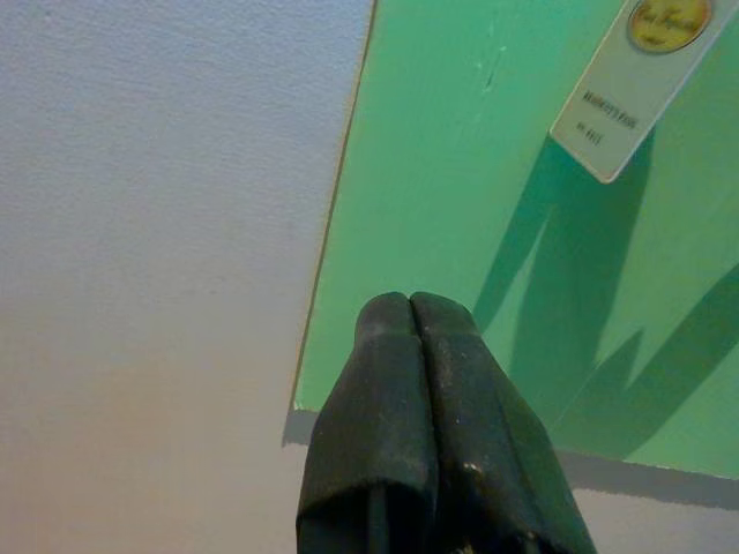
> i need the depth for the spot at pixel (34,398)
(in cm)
approximately 31 centimetres
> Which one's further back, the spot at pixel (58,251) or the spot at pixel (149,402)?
the spot at pixel (149,402)
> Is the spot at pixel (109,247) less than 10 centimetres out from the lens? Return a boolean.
false
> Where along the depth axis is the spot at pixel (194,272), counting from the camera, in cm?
approximately 26 centimetres
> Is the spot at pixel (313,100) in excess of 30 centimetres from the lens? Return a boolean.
false
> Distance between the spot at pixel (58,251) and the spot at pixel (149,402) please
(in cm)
approximately 12 centimetres
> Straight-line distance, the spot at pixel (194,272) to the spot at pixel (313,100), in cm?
approximately 12 centimetres
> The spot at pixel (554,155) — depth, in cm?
approximately 21 centimetres
